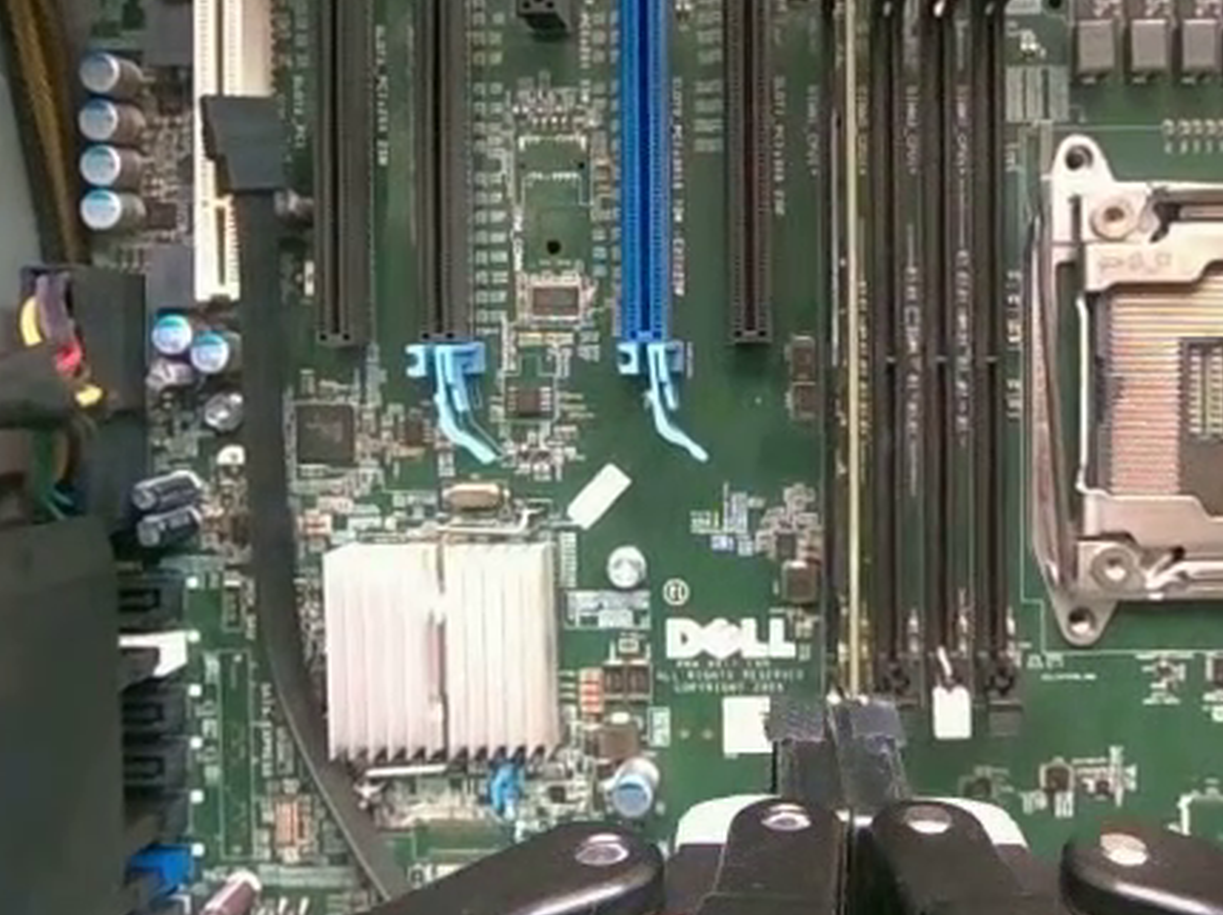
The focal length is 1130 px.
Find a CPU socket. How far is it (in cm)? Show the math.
Position in the image: (1215, 326)
Edge pixels: (1216, 185), (1221, 601)
Span in the image = √((1221 - 1216)² + (601 - 185)²) = 416 px
Physical span ≈ 8.4 cm
Depth = focal length × physical span / span in the image = 1130 × 8.4 / 416 = 22.8 cm
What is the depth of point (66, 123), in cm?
22.1
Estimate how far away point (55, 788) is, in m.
0.19
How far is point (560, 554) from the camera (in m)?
0.23
